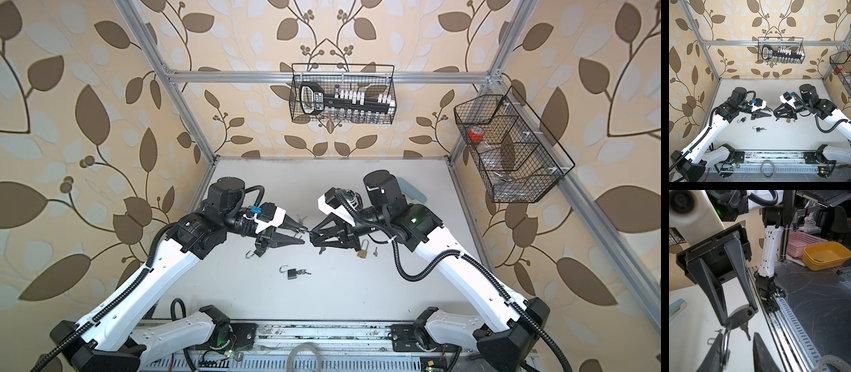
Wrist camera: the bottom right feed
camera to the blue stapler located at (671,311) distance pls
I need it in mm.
455

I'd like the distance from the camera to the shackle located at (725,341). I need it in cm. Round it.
8

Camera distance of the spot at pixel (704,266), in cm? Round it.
11

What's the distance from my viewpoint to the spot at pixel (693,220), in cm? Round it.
7

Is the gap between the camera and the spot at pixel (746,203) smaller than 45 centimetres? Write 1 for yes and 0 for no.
1

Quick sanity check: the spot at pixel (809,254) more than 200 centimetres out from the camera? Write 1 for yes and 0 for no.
0

